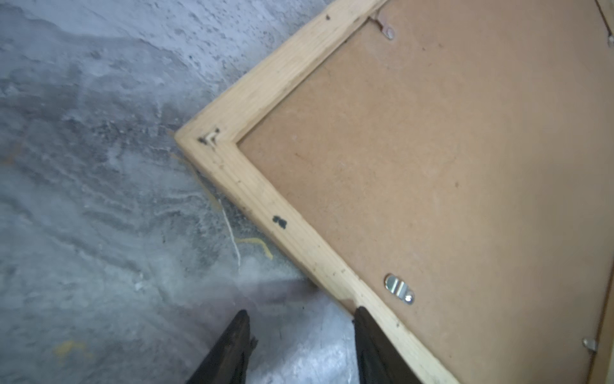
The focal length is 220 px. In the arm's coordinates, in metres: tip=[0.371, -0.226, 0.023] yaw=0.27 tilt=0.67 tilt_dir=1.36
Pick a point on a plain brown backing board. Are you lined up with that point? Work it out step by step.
Plain brown backing board: at (438, 147)
Where the gripper would land if lowered straight down: (290, 312)
Error right in the image ≈ 0.097 m
Error up in the image ≈ 0.086 m
Image right, in the arm's axes = (cos(yaw), sin(yaw)) = (cos(0.27), sin(0.27)) = (0.964, 0.267)
Image up, in the arm's axes = (-sin(yaw), cos(yaw)) = (-0.267, 0.964)
Move = error right × image right + error up × image up = 0.097 × (0.964, 0.267) + 0.086 × (-0.267, 0.964) = (0.071, 0.109) m
Target = tip + move = (0.371, -0.226) + (0.071, 0.109) = (0.442, -0.117) m
Length of the move = √(0.071² + 0.109²) = 0.130 m
Lined up (within 0.02 m)? 0.130 ≥ 0.02, so no
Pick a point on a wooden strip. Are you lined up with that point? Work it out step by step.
Wooden strip: at (220, 162)
Where the gripper would land if lowered straight down: (290, 312)
Error right in the image ≈ -0.034 m
Error up in the image ≈ 0.063 m
Image right, in the arm's axes = (cos(yaw), sin(yaw)) = (cos(0.27), sin(0.27)) = (0.964, 0.267)
Image up, in the arm's axes = (-sin(yaw), cos(yaw)) = (-0.267, 0.964)
Move = error right × image right + error up × image up = -0.034 × (0.964, 0.267) + 0.063 × (-0.267, 0.964) = (-0.050, 0.052) m
Target = tip + move = (0.371, -0.226) + (-0.050, 0.052) = (0.321, -0.174) m
Length of the move = √((-0.050)² + 0.052²) = 0.072 m
Lined up (within 0.02 m)? 0.072 ≥ 0.02, so no
